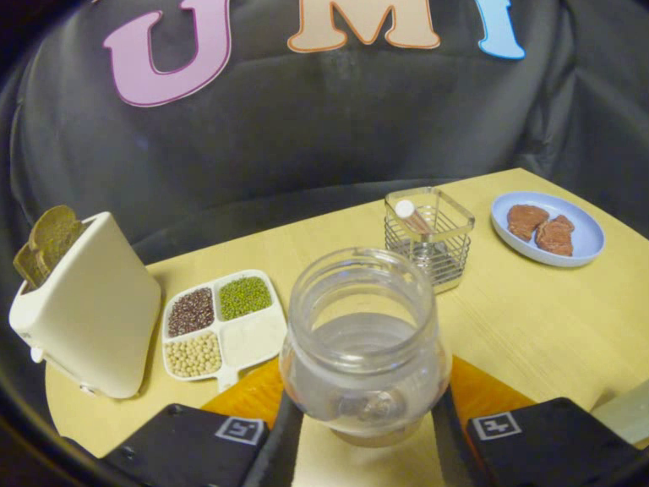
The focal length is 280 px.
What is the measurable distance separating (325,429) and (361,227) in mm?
315

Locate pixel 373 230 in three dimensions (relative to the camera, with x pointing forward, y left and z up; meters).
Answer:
(0.398, -0.071, 0.022)

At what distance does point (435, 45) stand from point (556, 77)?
505 millimetres

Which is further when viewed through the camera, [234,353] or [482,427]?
[234,353]

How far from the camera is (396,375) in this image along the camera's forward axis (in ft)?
0.277

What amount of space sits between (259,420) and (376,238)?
1.087ft

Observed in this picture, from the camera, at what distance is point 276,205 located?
558 mm

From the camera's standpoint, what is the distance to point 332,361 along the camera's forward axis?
85 millimetres

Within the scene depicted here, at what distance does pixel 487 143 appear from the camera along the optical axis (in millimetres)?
558

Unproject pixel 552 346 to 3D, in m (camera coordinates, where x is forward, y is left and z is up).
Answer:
(0.190, -0.223, -0.122)

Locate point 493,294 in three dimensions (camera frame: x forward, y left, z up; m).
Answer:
(0.266, -0.188, -0.067)

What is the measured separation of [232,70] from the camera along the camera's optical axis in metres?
0.371

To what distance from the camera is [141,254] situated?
1.755 feet

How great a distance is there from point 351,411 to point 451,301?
22.8cm

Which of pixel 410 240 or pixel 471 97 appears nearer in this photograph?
pixel 410 240

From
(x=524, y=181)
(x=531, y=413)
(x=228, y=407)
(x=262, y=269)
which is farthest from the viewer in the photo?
(x=524, y=181)

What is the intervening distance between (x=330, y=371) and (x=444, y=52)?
64.8cm

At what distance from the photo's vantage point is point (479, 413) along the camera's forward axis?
2.73 inches

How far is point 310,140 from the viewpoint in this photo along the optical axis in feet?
1.607

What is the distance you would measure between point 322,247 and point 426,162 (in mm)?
359

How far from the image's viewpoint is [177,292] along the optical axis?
351mm

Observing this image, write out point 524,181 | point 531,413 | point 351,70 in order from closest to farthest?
point 531,413
point 351,70
point 524,181
